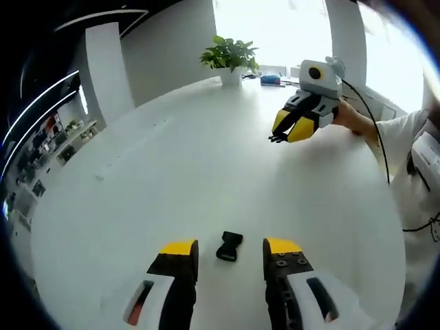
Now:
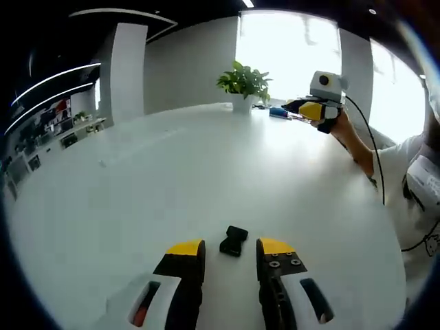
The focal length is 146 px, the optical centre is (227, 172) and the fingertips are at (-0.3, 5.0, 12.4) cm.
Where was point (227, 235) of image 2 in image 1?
[224, 240]
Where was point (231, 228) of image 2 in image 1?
[226, 234]
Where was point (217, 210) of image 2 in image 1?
[212, 210]
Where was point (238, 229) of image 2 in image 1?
[233, 234]
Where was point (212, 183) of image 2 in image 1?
[206, 180]
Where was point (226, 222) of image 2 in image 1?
[223, 225]
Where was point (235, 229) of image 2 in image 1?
[230, 234]
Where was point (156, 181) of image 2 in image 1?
[151, 186]
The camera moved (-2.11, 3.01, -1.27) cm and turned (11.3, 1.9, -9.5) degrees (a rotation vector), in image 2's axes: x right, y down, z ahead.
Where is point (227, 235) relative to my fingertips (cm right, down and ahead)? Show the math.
In image 1: (224, 240)
Lens distortion: small
Without the rotation = (224, 240) rotated by (-11.3, -1.9, 9.5) degrees = (203, 277)
Shift in y = 277 - 235 = 42 px
Pixels from centre = 277 - 172 = 105 px
Depth = (focal length × move down - pixels from centre × move ahead) / shift = (146 × 3.01 - 105 × (-1.27)) / 42 = (439.46 - (-133.35)) / 42 = 572.81 / 42 = 13.6 cm
Right of the camera ≈ 0.1 cm
Down from the camera ≈ 6.2 cm
From the fingertips = (right, down, depth) - fingertips = (0.1, 6.2, 13.6) - (-0.3, 5.0, 12.4) = (0.4, 1.2, 1.2) cm
Between the fingers? maybe
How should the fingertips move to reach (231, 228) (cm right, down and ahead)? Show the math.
In image 1: (226, 234)
Lens distortion: small
Without the rotation = (226, 234) rotated by (-11.3, -1.9, 9.5) degrees = (207, 270)
Shift in y = 270 - 228 = 42 px
Pixels from centre = 270 - 172 = 98 px
Depth = (focal length × move down - pixels from centre × move ahead) / shift = (146 × 3.01 - 98 × (-1.27)) / 42 = (439.46 - (-124.46)) / 42 = 563.92 / 42 = 13.4 cm
Right of the camera ≈ 0.5 cm
Down from the camera ≈ 5.4 cm
From the fingertips = (right, down, depth) - fingertips = (0.5, 5.4, 13.4) - (-0.3, 5.0, 12.4) = (0.8, 0.4, 1.0) cm
Between the fingers? maybe
